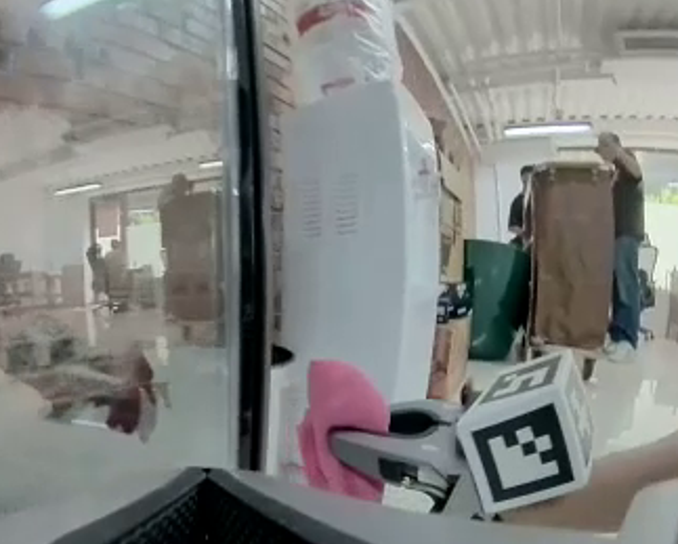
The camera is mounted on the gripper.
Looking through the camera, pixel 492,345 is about 203.4 cm away.
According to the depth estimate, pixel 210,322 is 33.3 cm from the camera.
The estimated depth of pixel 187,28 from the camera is 30.6 cm.
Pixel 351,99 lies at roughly 66.1 cm from the camera.
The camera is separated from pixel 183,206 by 30.4 cm.
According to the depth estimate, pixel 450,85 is 382.7 cm from the camera.
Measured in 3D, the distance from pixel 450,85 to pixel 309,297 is 414.0 cm.
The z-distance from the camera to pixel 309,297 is 70.2 cm.
